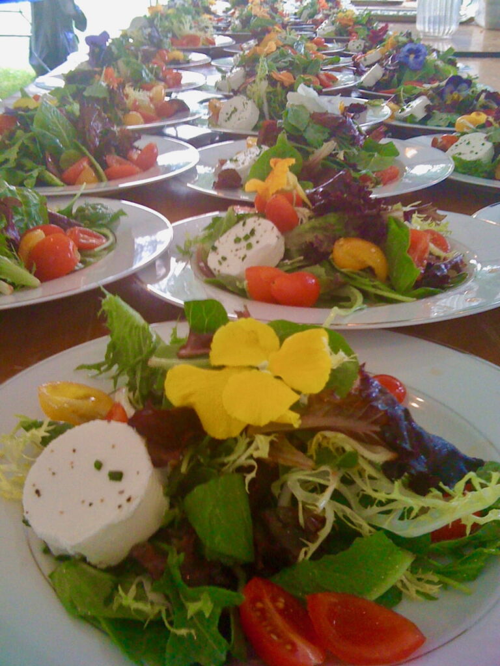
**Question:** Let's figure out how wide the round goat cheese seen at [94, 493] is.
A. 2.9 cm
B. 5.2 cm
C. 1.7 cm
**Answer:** B

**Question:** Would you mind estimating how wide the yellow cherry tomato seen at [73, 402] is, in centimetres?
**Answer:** 1.8 cm.

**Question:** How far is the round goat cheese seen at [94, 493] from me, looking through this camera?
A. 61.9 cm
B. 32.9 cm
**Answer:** B

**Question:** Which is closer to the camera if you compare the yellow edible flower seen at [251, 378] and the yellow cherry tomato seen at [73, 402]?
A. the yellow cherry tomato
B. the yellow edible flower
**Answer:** B

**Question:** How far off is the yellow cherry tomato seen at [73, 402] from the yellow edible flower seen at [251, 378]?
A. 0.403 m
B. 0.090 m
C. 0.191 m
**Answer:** B

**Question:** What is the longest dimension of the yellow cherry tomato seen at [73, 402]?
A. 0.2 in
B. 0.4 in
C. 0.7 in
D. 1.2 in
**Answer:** D

